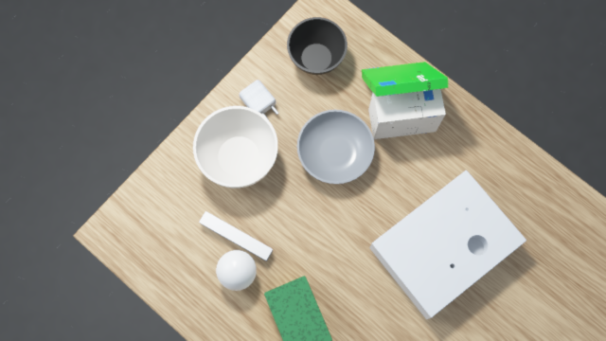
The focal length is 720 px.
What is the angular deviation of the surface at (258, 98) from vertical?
90°
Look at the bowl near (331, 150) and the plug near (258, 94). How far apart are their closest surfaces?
2 inches
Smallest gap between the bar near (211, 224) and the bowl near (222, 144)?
2 inches
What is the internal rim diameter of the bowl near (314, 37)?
3 inches
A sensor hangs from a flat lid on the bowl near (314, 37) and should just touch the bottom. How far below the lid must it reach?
2 inches
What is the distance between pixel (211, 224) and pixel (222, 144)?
5 inches
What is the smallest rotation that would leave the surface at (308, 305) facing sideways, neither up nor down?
90°
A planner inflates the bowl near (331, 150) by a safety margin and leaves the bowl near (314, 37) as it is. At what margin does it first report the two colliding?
2 inches
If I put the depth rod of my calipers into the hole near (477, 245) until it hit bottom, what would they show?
1 inch
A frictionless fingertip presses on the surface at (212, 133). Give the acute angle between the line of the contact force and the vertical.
60°
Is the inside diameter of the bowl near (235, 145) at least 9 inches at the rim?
no
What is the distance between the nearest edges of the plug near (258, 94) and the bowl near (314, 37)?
2 inches
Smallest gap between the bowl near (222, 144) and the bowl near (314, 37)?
4 inches
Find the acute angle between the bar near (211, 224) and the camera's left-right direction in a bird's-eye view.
30°
